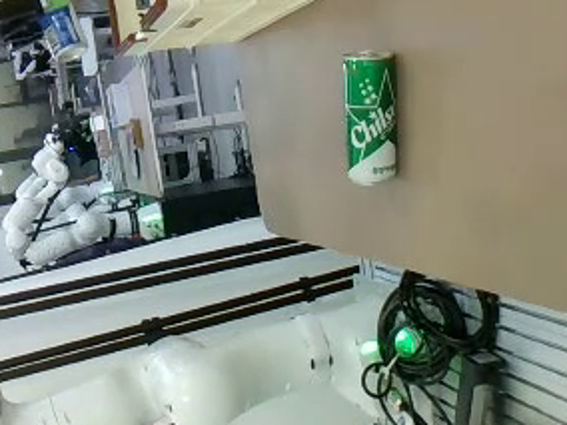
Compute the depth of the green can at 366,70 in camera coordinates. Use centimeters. approximately 69.4 cm
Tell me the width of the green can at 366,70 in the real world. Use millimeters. approximately 49 mm
